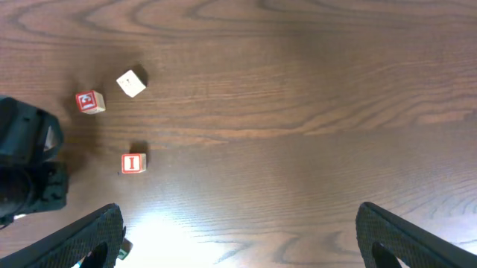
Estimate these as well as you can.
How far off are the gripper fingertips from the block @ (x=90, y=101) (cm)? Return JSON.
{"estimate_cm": 39.1}
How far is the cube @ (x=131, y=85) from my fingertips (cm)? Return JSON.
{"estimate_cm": 36.9}
